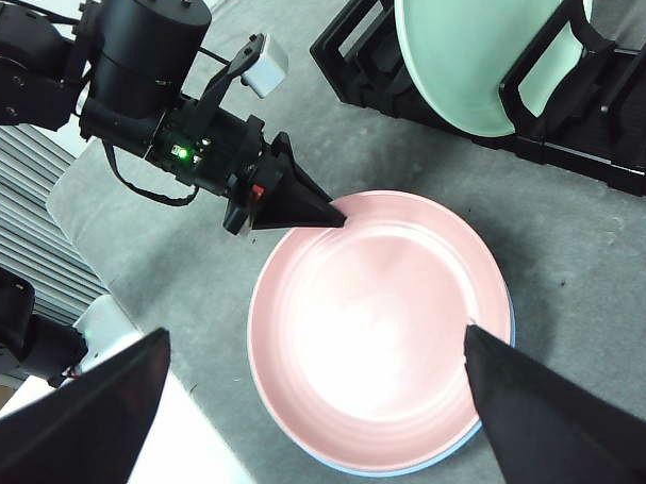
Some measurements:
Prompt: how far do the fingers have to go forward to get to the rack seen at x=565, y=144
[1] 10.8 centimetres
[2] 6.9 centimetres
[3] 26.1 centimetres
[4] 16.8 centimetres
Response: 3

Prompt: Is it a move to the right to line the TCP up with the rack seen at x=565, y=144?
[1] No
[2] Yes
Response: 2

